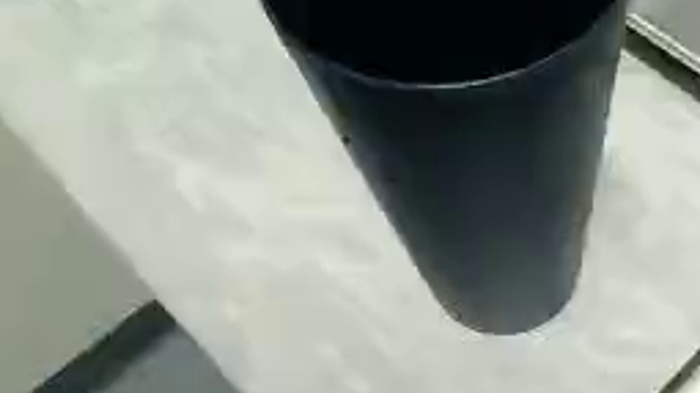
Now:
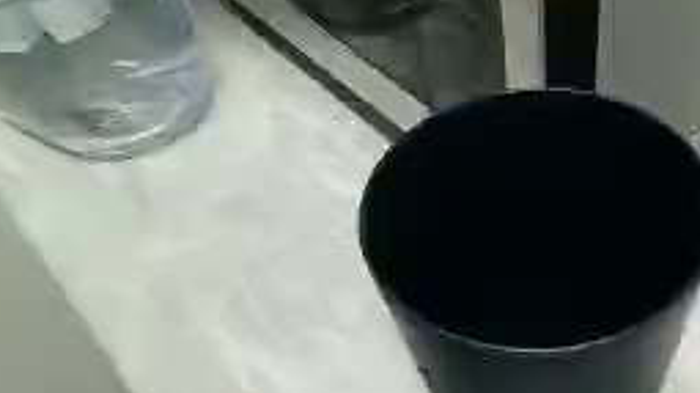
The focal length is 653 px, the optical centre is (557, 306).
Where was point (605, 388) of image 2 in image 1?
[522, 143]
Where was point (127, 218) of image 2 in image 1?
[60, 41]
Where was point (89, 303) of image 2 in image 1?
[32, 130]
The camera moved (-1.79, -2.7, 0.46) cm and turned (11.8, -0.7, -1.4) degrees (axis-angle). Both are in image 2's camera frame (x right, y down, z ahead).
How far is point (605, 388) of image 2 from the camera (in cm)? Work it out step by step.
In image 1: (522, 143)
Lens distortion: small
With the camera's turn undone = (522, 143) rotated by (-11.8, 0.7, 1.4) degrees = (533, 280)
Shift in y = 280 - 388 = -108 px
Pixels from centre = 280 - 306 = -26 px
Depth = (focal length · move down - pixels from centre · move ahead) / shift = (653 · (-2.7) - (-26) · 0.46) / (-108) = (-1763.1 - (-11.96)) / (-108) = -1751.14 / (-108) = 16.2 cm
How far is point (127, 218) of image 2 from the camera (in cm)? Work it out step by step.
In image 1: (60, 41)
Lens distortion: too large to triangulate
Depth by eye ≈ 39.3 cm
